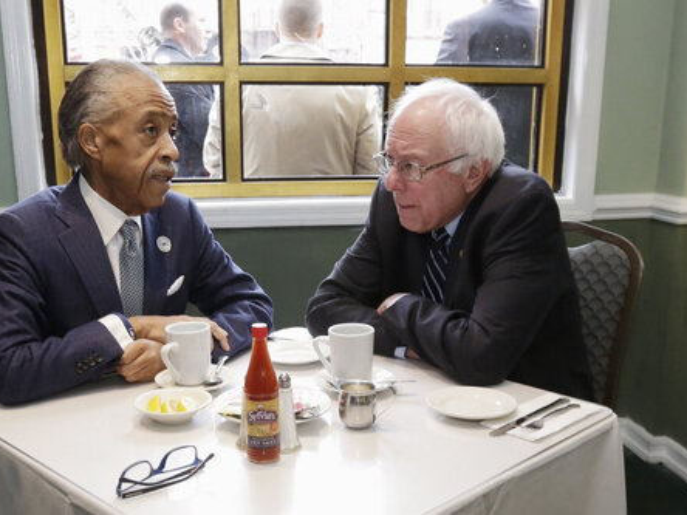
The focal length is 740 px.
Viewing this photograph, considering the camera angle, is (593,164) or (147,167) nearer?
(147,167)

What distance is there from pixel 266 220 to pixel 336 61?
0.63 metres

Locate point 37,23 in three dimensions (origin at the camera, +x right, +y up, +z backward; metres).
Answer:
(-1.03, 0.79, -2.41)

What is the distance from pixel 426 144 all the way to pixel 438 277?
0.35m

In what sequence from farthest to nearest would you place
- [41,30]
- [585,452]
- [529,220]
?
1. [41,30]
2. [529,220]
3. [585,452]

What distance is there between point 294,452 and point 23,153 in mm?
1666

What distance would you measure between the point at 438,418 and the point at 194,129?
5.45 feet

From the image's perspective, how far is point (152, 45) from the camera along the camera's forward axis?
253 cm

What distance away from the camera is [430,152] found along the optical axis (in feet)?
5.73

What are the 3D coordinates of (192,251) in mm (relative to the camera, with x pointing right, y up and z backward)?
(-395, 16, -1904)

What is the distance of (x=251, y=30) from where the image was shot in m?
2.59

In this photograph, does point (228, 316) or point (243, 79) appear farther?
point (243, 79)

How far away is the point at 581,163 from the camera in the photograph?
277 cm

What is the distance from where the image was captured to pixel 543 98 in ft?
9.28

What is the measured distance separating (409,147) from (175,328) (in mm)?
710

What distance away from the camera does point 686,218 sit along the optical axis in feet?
8.78

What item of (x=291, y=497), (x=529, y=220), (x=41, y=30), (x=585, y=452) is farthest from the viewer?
(x=41, y=30)

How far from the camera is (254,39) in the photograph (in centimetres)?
260

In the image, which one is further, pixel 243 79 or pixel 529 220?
pixel 243 79

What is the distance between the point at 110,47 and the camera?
253cm

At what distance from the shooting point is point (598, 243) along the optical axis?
1.93 m

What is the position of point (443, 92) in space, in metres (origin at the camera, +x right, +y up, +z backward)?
(0.24, 0.40, -1.78)

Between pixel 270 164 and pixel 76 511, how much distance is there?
180 cm
